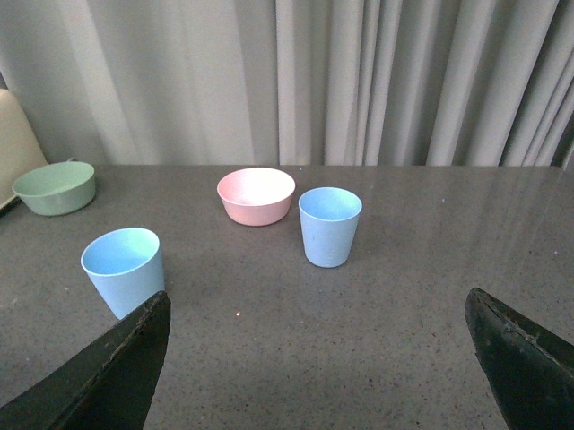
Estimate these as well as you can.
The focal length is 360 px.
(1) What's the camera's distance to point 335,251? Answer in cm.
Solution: 44.2 cm
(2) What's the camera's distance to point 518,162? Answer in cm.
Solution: 70.2 cm
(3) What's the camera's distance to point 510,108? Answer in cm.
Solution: 63.0 cm
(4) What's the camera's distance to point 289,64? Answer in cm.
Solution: 59.8 cm
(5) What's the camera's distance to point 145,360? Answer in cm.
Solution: 8.4 cm
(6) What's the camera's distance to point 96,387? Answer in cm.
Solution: 6.6 cm
